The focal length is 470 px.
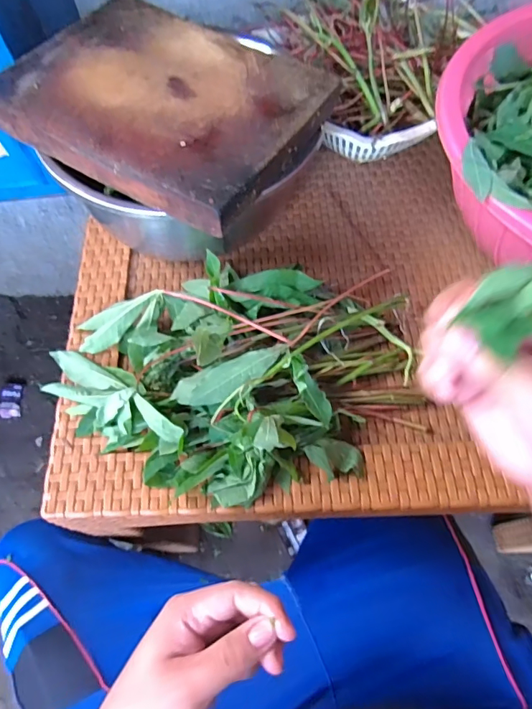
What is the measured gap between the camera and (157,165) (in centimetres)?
41.4

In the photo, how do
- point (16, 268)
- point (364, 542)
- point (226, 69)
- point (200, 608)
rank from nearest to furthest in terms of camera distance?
1. point (200, 608)
2. point (226, 69)
3. point (364, 542)
4. point (16, 268)

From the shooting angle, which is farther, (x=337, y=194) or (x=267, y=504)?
(x=337, y=194)

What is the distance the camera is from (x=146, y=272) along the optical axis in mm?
569

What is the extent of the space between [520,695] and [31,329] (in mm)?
1400

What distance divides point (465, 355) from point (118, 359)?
0.365m

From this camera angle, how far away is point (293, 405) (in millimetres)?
434

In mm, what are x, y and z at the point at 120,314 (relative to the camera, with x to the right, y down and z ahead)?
(-156, -42, 492)

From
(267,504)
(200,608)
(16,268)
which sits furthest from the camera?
(16,268)

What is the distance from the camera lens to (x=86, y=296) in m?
0.543

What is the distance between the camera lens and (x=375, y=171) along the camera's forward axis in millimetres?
652

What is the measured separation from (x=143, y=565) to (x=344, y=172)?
1.873 feet

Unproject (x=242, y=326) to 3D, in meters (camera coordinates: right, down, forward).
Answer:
(-0.025, -0.028, 0.468)

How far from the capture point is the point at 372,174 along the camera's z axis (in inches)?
25.49

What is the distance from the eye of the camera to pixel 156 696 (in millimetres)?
280

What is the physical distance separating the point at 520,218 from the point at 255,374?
26.1 cm

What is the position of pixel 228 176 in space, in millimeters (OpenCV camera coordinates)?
(-34, -156, 413)

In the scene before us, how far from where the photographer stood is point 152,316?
0.489 metres

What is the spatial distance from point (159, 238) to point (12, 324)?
104.1cm

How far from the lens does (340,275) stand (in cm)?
56.7

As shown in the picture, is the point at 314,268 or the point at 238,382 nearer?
the point at 238,382

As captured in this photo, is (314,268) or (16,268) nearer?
(314,268)

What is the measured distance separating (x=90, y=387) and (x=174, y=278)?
0.170 metres
